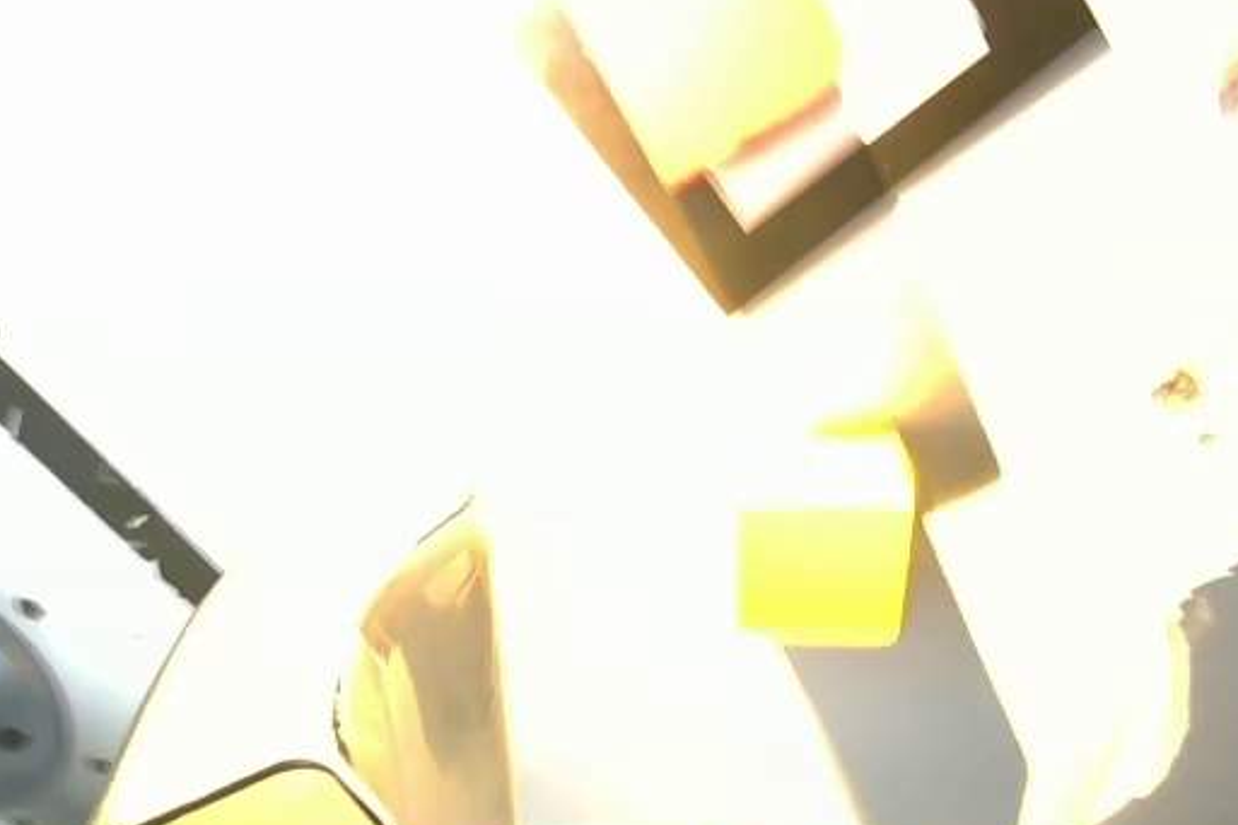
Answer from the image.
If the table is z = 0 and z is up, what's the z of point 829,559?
4.1 cm.
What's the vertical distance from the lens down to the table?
24.6 cm.
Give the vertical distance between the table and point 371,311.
0.0 cm.
